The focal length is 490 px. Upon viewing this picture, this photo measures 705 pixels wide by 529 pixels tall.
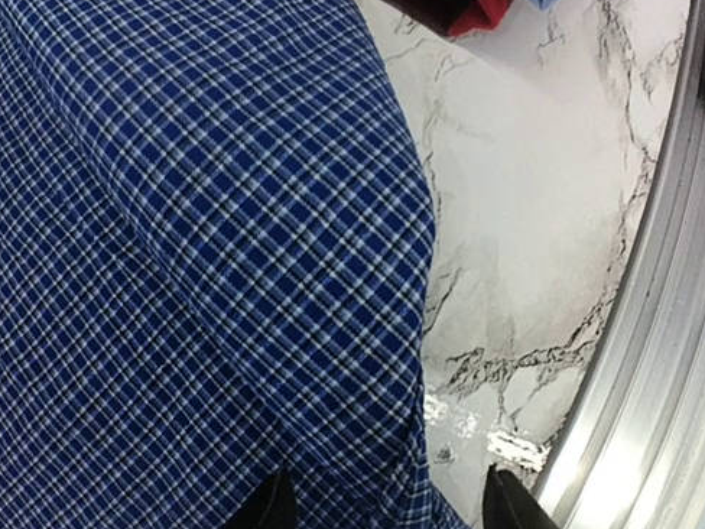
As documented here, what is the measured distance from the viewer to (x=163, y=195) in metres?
0.115

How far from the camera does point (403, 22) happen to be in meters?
0.172

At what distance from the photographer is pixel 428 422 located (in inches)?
5.96

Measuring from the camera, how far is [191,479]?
13.6 centimetres

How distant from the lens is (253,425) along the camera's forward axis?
0.463ft

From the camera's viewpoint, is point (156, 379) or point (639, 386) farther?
point (639, 386)

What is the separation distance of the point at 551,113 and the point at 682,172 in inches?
2.79

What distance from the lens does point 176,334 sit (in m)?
0.144

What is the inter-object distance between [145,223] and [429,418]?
0.342 ft

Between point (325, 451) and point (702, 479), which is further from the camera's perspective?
point (702, 479)

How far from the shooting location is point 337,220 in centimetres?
11.8

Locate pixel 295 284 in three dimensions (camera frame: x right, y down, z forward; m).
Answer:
(-0.014, 0.005, 0.116)

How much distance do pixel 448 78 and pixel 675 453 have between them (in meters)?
0.177

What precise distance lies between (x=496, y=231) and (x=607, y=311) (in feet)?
0.177

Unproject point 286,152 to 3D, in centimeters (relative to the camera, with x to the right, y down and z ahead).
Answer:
(-1.7, -2.8, 11.9)

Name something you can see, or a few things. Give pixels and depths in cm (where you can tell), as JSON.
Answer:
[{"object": "dark shirt", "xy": [129, 247]}, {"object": "rail", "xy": [692, 363], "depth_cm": 16.6}]

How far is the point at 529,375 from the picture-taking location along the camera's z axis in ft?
0.515

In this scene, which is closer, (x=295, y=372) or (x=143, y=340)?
(x=295, y=372)
